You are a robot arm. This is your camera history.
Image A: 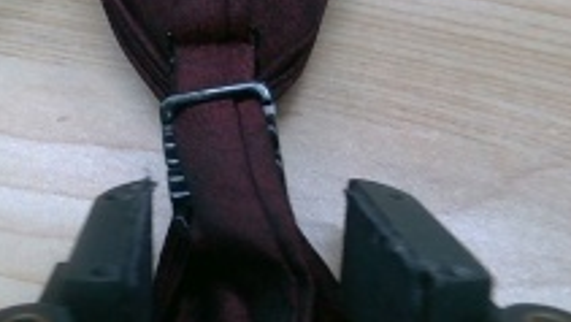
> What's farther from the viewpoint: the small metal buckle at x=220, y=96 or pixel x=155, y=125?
pixel x=155, y=125
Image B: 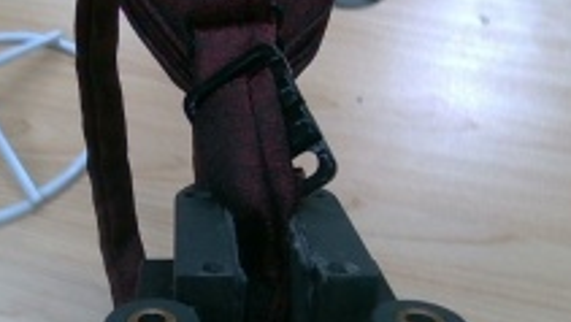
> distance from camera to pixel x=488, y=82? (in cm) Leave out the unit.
32.0
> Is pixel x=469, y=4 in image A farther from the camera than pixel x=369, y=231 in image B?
no
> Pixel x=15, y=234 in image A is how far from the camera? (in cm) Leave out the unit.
11.9
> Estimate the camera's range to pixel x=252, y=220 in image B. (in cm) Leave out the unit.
9.0
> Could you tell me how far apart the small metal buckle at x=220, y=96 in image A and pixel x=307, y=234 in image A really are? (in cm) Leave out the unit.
4.2
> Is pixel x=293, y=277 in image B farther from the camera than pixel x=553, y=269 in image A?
no
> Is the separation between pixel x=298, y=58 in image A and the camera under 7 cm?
no
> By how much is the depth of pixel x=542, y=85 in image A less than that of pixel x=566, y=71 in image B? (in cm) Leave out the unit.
19.5
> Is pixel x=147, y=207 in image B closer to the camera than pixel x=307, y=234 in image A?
no
